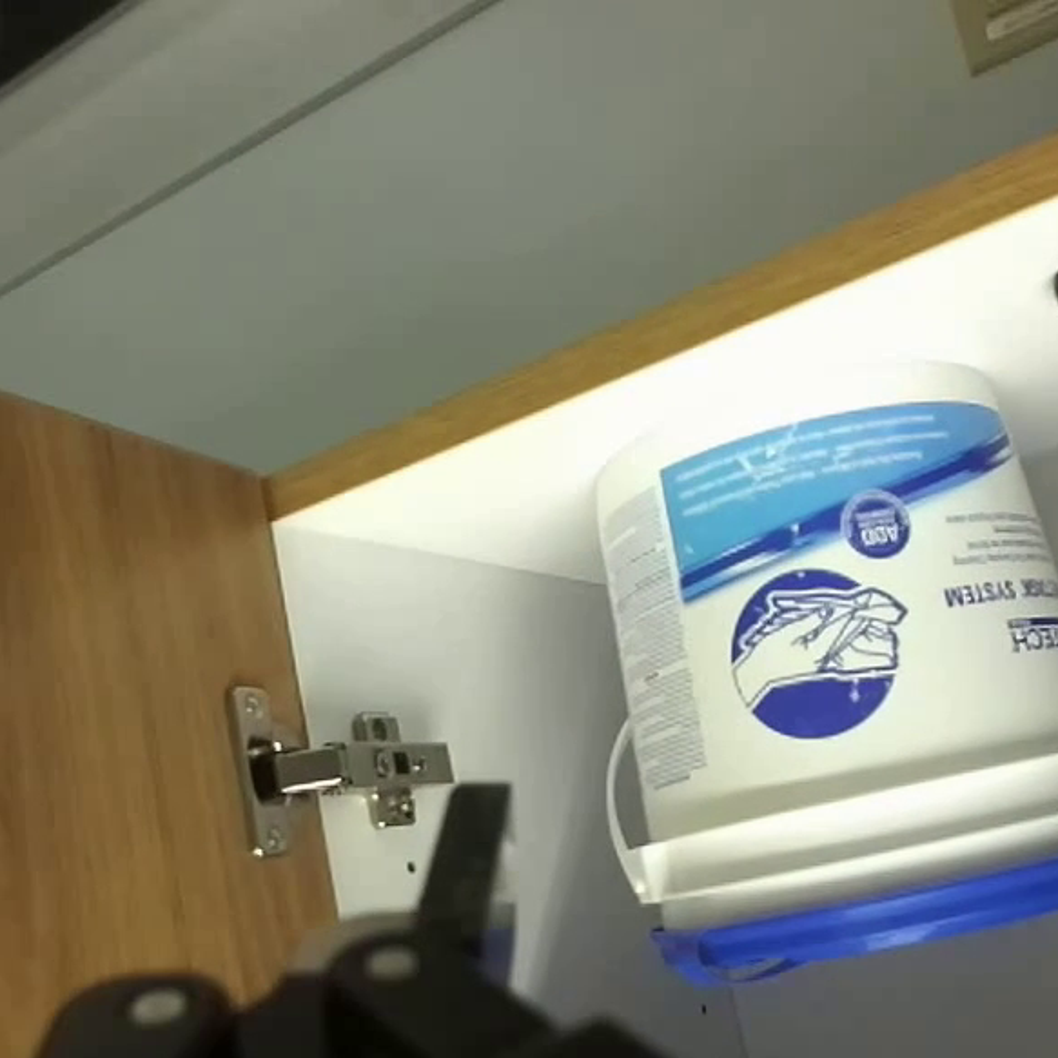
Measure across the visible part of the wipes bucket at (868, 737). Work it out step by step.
True size: about 18.7 cm
Edges: (740, 404), (919, 939)
Size in pixels = sqrt((919 - 740)^2 + (939 - 404)^2) = 564 px
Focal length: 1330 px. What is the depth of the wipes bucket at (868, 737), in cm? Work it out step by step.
Distance from the camera = focal length * true size / size in pixels = 1330 * 18.7 / 564 = 44.1 cm
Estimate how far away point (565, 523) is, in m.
0.574
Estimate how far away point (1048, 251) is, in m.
0.393
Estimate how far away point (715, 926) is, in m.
0.448
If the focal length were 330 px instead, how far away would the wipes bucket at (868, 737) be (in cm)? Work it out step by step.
Distance from the camera = focal length * true size / size in pixels = 330 * 18.7 / 564 = 10.9 cm
